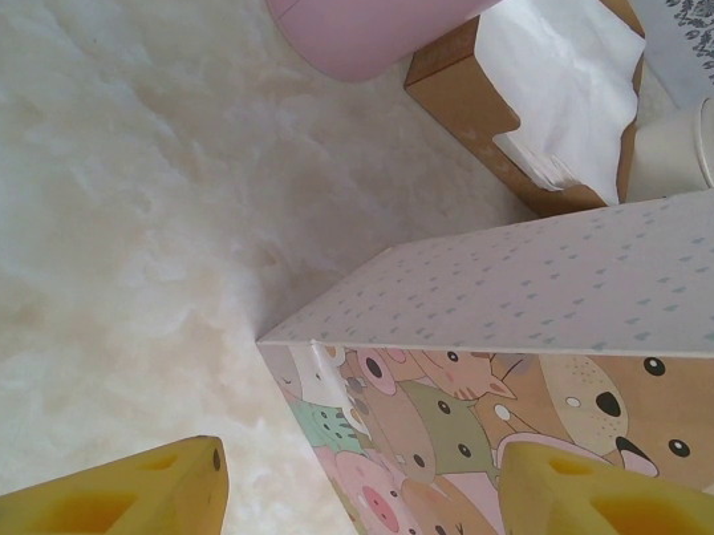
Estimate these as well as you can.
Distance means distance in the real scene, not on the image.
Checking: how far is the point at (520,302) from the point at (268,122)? Approx. 17.9 cm.
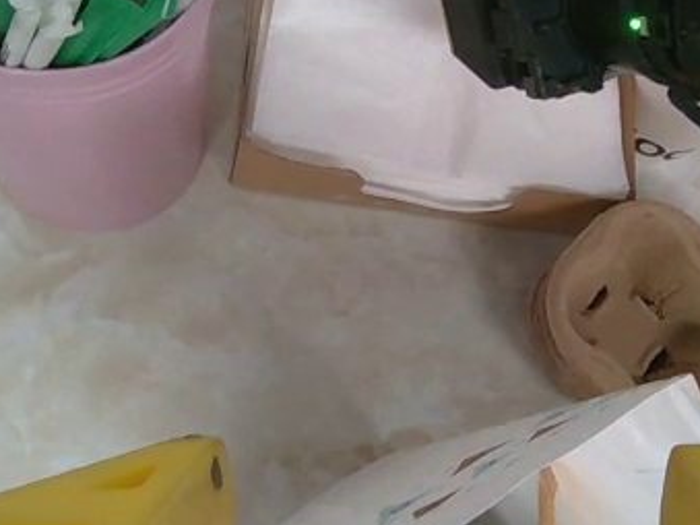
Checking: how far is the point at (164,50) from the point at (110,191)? Approx. 10.5 cm.
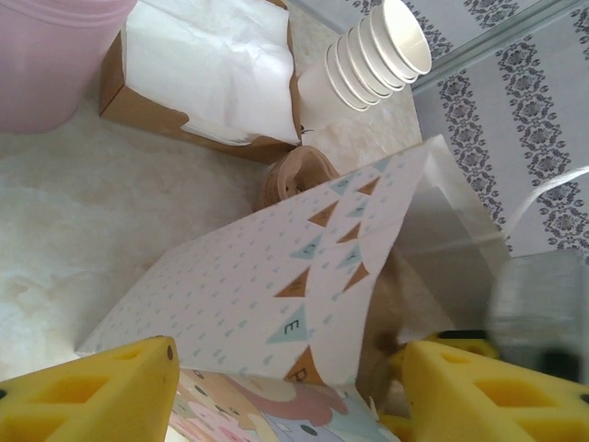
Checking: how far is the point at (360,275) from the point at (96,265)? Approx. 25.8 cm.
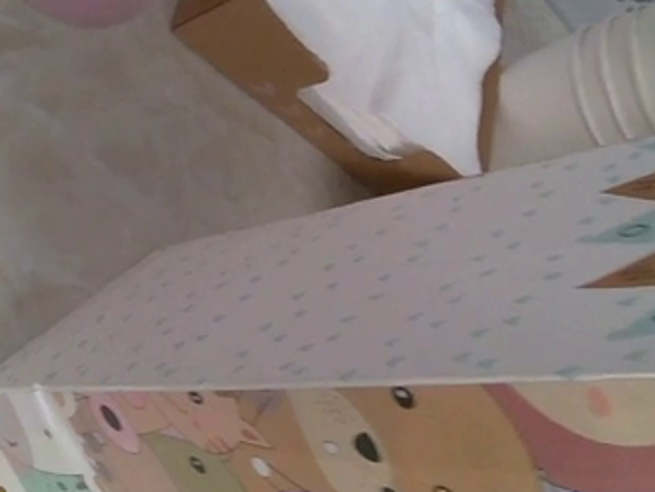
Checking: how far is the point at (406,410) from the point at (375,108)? Approx. 29.8 cm.
